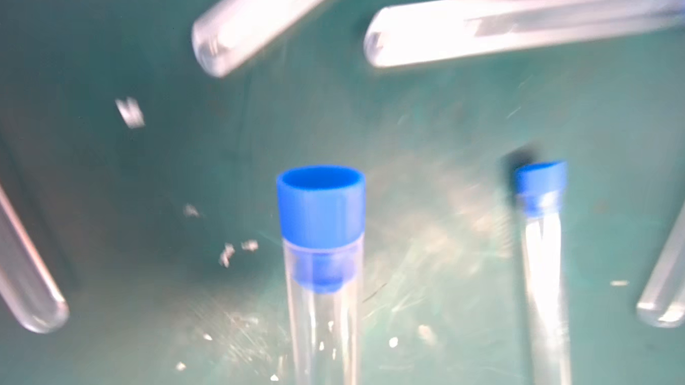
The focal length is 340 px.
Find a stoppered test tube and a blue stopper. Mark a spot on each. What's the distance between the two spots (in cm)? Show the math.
Stoppered test tube: pixel (443, 29), depth: about 13.4 cm
Blue stopper: pixel (541, 179), depth: about 14.5 cm
Gap in the image plane: about 7.1 cm
Depth gap = 14.5 - 13.4 = 1.1 cm
Total distance = sqrt(gap in the image plane^2 + depth gap^2) = sqrt(7.1^2 + 1.1^2) = 7.2 cm
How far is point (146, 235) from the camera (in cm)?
13.5
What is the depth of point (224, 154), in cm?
13.3
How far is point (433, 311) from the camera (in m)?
0.159
